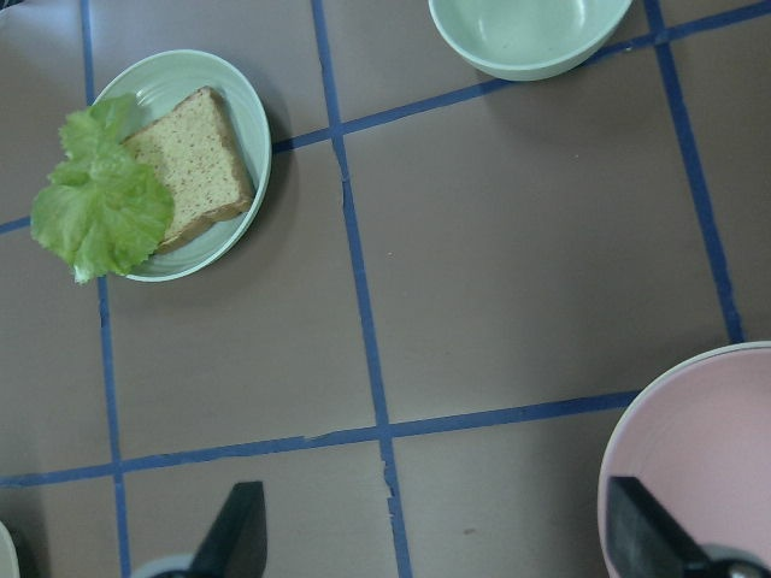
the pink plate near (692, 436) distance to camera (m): 0.344
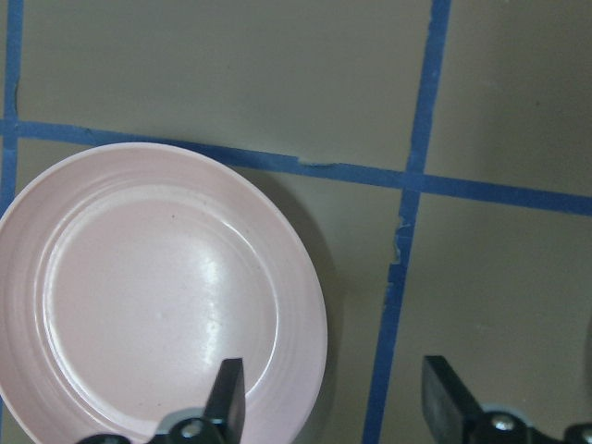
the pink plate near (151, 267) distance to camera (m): 0.255
